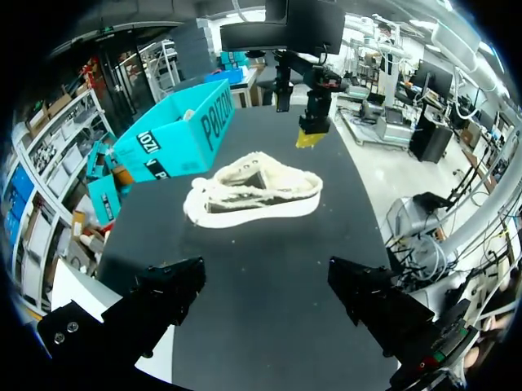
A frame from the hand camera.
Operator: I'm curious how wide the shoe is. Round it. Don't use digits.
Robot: twelve centimetres
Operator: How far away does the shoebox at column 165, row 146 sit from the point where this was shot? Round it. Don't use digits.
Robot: thirty-five centimetres
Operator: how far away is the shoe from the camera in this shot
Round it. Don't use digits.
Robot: twenty-seven centimetres
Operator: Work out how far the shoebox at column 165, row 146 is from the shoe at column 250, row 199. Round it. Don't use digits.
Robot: twenty-seven centimetres
